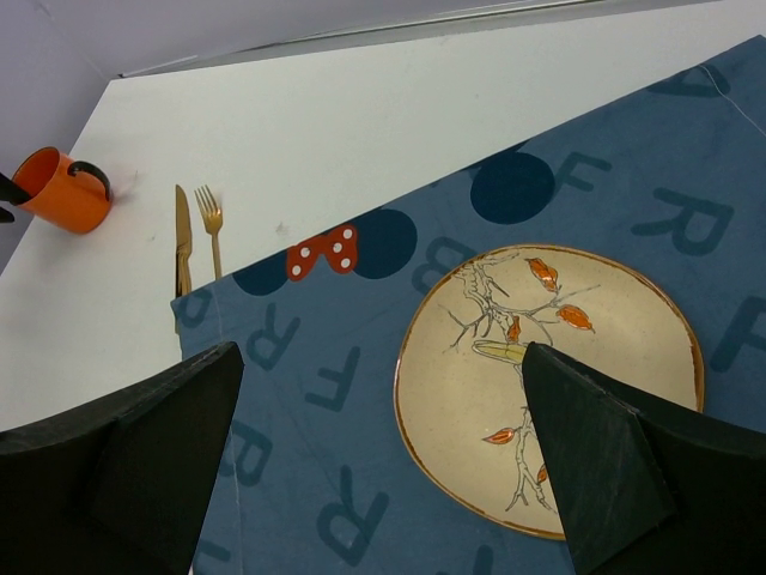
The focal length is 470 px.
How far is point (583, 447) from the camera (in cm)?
10.3
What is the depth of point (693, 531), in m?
0.067
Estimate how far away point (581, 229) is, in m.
0.370
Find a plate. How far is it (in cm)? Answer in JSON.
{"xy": [479, 401], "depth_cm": 34.0}
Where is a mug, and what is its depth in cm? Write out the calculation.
Pixel: (66, 192)
Endpoints: (48, 220), (75, 162)
Apparent size = √((75 − 48)² + (220 − 162)²) = 64 px
True size ≈ 8.3 cm
Depth = focal length × true size ÷ apparent size = 470 × 8.3 ÷ 64 = 61.0 cm
